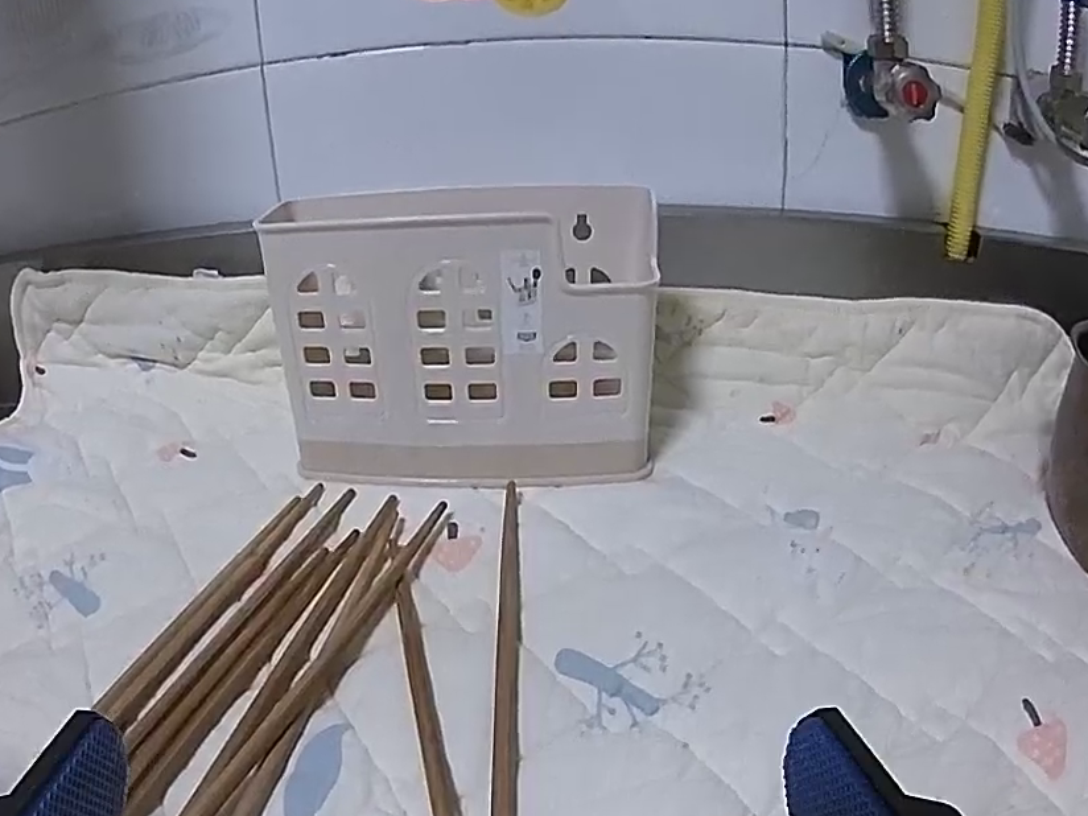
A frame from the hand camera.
camera depth of the cream holder (centimetres): 39.1
the quilted mat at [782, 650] range from camera (centimetres): 29.9
the cream holder breadth (centimetres): 18.1
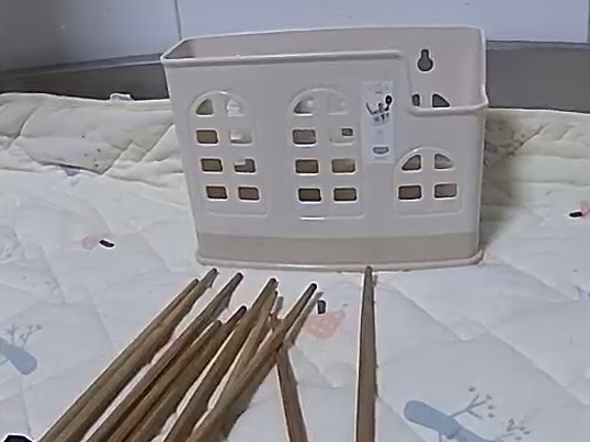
camera depth of the holder (centimetres): 39.4
the chopsticks range from camera (centimetres): 30.3
the holder breadth (centimetres): 18.5
